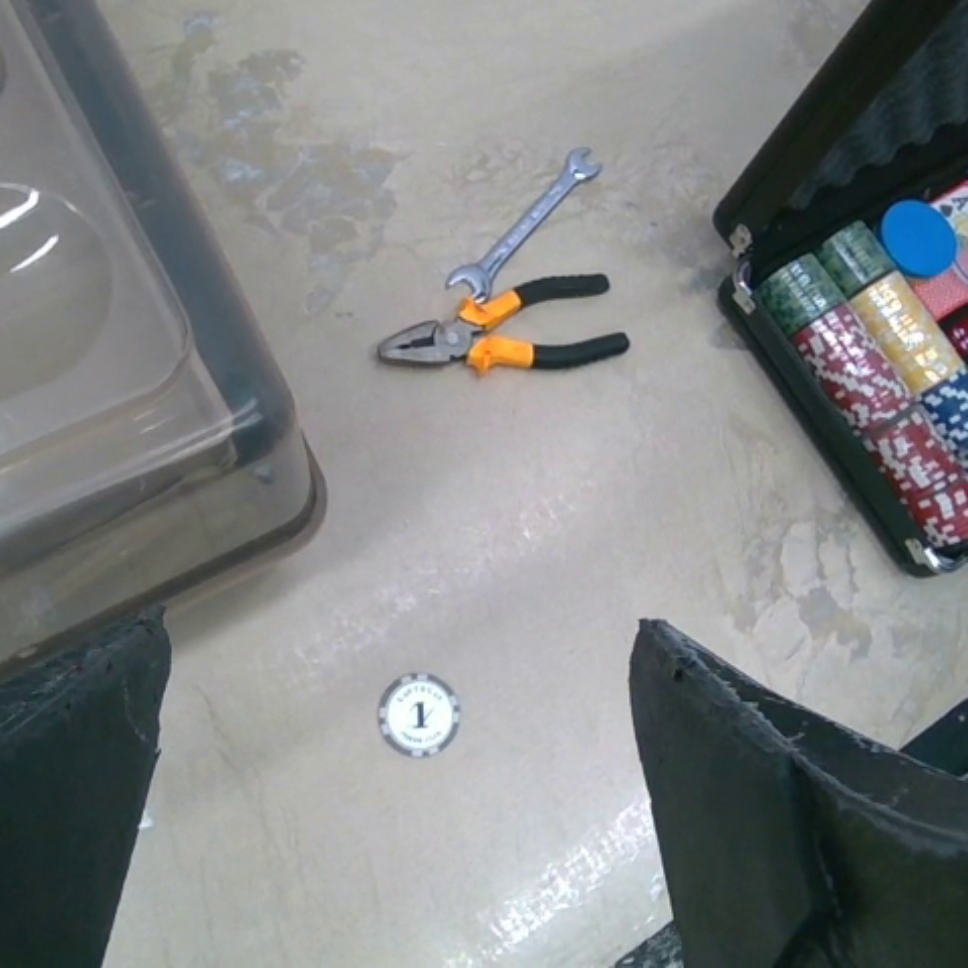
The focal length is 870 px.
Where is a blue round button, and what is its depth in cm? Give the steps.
Pixel: (916, 236)
Edge pixels: (889, 209), (947, 268)
Span in the image = √((947 − 889)² + (268 − 209)²) = 83 px
True span ≈ 4.9 cm
Depth = focal length × true span / span in the image = 870 × 4.9 / 83 = 51.4 cm
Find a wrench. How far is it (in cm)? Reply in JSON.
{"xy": [472, 273], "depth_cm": 49.5}
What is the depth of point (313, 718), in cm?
42.2
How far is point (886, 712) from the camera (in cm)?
47.8
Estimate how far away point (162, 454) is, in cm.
23.8
